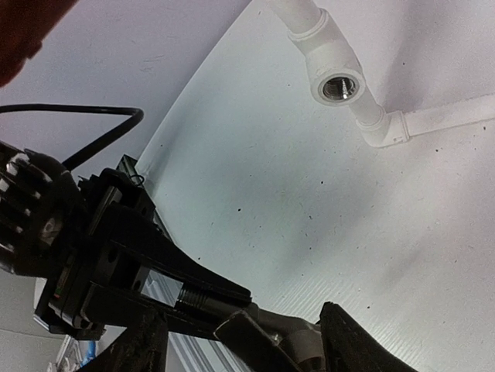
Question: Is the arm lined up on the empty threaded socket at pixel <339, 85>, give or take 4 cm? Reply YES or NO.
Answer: NO

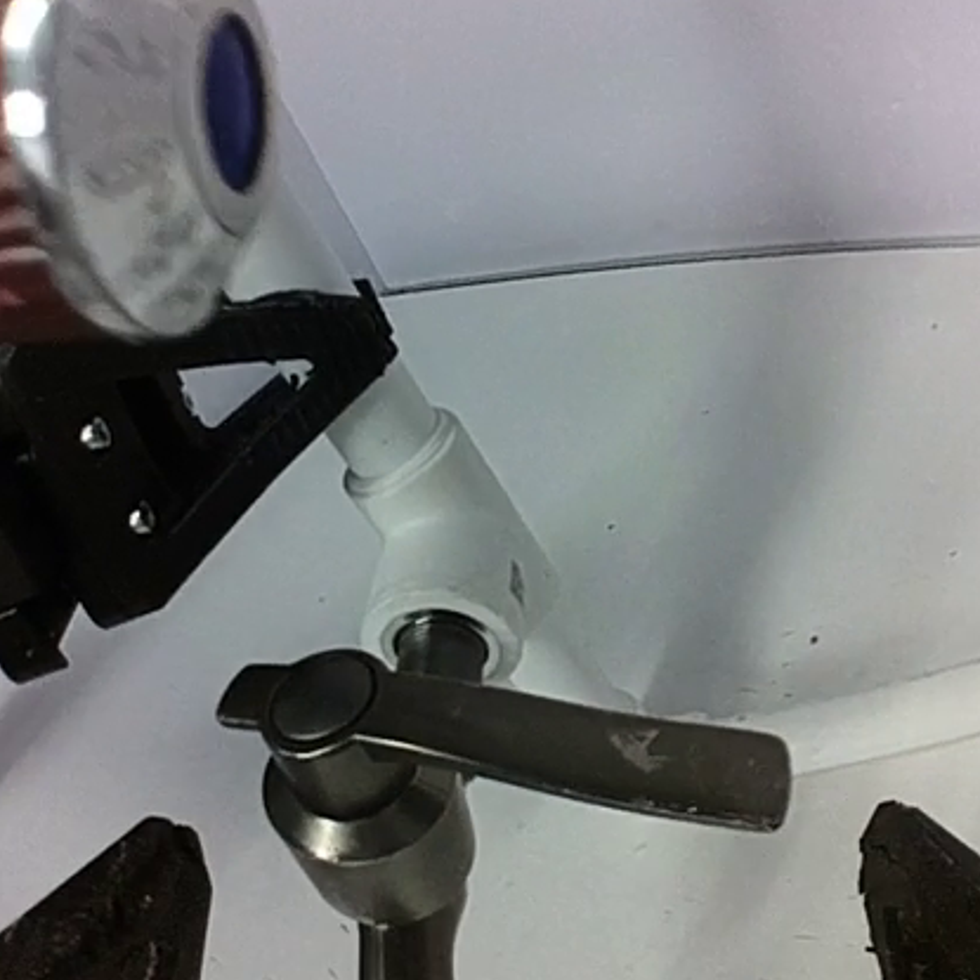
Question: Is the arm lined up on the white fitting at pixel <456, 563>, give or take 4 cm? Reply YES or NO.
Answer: YES

